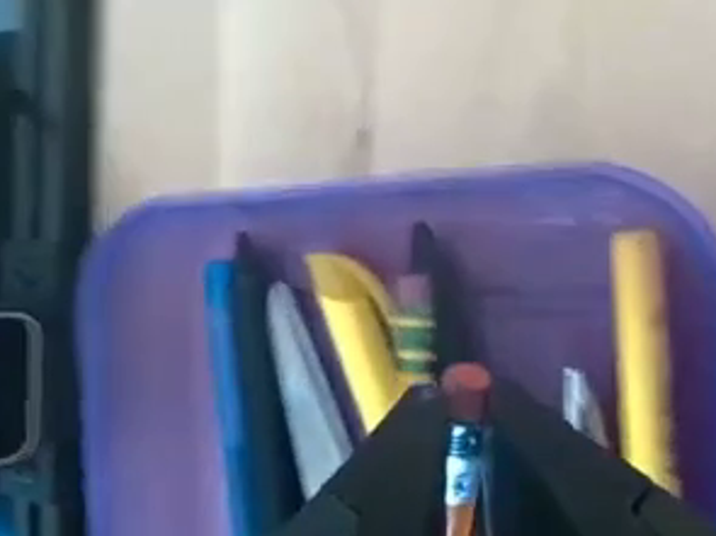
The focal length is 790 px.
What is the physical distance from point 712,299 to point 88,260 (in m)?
0.17

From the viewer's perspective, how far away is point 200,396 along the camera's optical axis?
0.694 feet

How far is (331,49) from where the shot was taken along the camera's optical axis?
18.9cm

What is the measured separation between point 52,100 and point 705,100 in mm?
176

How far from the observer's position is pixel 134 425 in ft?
0.73

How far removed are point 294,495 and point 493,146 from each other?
9.6 centimetres

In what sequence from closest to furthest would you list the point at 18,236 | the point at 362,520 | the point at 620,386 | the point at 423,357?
1. the point at 362,520
2. the point at 620,386
3. the point at 423,357
4. the point at 18,236

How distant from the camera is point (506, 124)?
0.17m

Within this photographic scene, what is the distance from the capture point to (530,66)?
6.47 inches

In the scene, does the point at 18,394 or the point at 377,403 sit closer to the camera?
the point at 377,403

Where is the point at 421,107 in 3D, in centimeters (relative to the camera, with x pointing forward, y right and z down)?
(17.7, 1.4, -3.6)

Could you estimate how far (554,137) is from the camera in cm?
16.2

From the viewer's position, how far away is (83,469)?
23.5 centimetres

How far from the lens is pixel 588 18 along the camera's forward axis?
0.518ft

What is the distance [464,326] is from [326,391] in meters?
0.04

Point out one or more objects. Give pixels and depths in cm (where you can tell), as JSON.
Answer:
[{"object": "school supplies", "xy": [353, 355], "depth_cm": 17.5}, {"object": "yellow pencil", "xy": [459, 483]}]

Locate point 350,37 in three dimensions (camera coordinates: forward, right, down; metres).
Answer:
(0.186, -0.001, -0.054)

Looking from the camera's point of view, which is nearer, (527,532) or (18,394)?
(527,532)
